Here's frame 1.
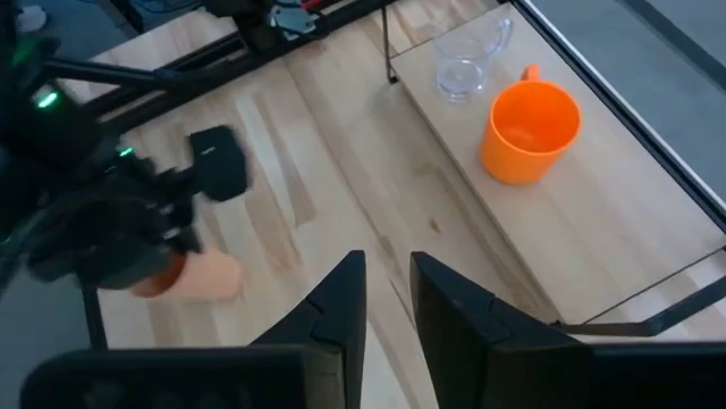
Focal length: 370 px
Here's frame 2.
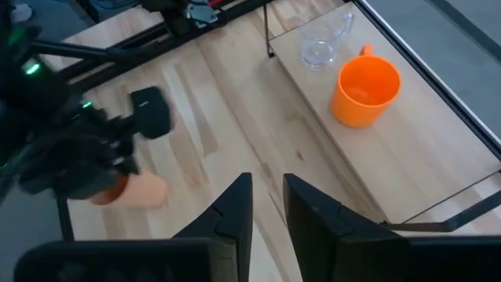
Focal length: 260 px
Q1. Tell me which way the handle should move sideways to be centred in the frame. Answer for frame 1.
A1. left

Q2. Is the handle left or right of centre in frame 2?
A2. right

